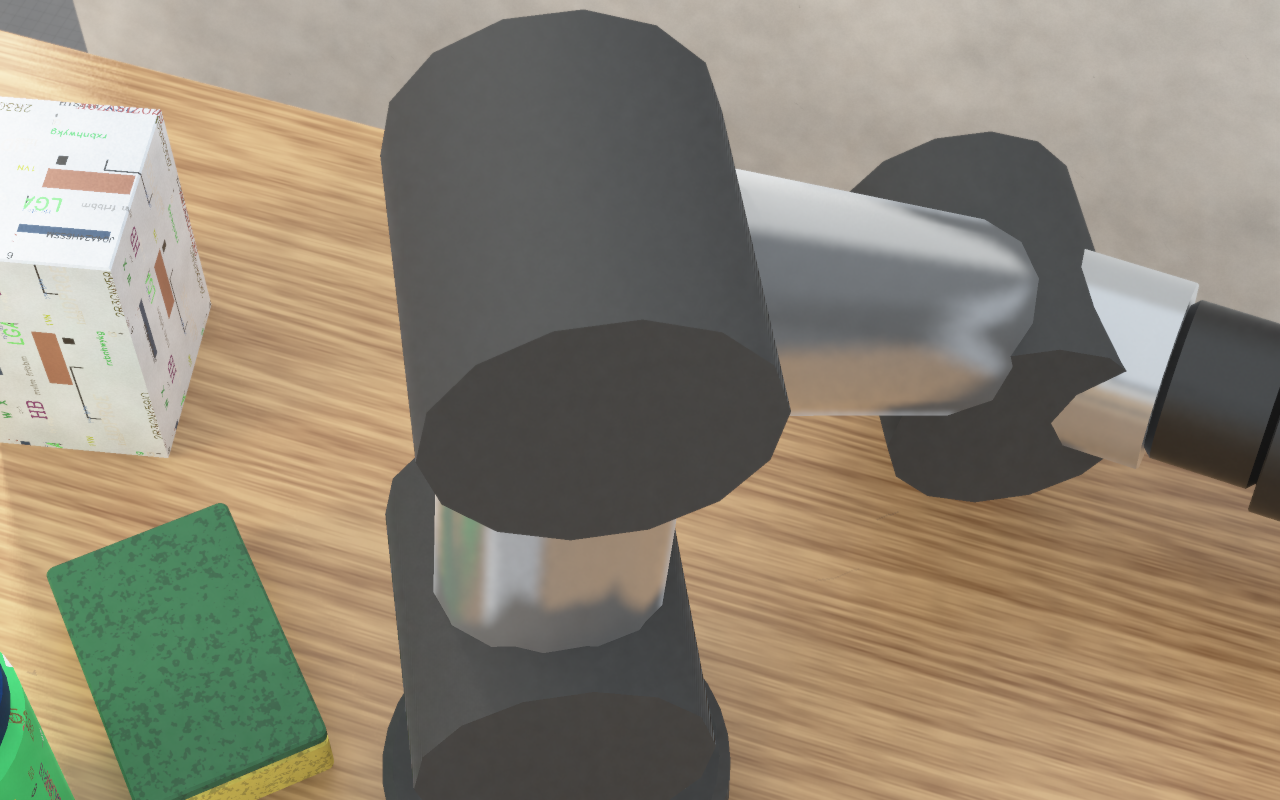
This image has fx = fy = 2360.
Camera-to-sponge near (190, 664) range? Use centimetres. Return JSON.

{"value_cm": 85.3}

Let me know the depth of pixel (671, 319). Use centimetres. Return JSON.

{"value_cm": 54.8}

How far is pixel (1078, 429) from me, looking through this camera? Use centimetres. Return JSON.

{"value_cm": 83.8}

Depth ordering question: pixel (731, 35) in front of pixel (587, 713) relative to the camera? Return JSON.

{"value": false}

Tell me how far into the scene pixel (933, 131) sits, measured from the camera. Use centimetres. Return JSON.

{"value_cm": 126.5}

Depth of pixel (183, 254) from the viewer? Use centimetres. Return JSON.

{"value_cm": 93.3}

